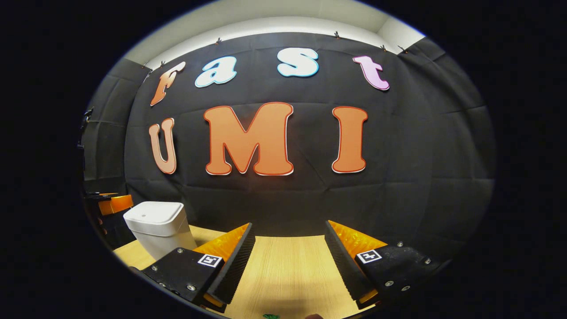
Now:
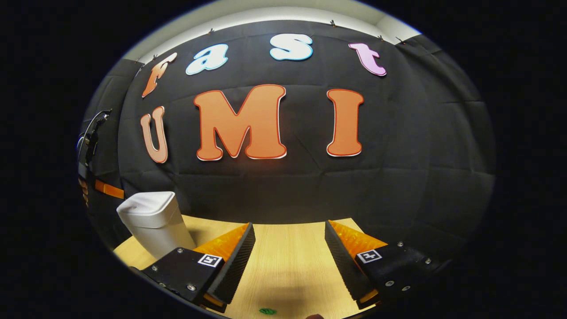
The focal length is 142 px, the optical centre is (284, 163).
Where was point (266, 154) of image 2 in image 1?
[274, 171]
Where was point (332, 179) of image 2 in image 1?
[337, 194]
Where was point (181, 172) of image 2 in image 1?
[189, 184]
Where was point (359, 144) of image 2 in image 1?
[363, 161]
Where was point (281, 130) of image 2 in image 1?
[288, 147]
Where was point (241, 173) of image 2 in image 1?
[249, 187]
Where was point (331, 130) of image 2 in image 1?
[336, 148]
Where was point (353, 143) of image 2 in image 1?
[357, 160]
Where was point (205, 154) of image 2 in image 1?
[214, 168]
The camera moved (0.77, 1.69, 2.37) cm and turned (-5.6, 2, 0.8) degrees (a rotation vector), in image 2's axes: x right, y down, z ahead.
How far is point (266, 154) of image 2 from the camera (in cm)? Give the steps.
In image 1: (274, 171)
Lens distortion: small
Without the rotation = (274, 171) rotated by (5.6, -2, -0.8) degrees = (269, 157)
Shift in x = 269 - 266 = 3 px, too small to triangulate
Estimated depth: about 53.3 cm
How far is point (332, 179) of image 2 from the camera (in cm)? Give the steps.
In image 1: (337, 194)
Lens distortion: too large to triangulate
Estimated depth: about 56.9 cm
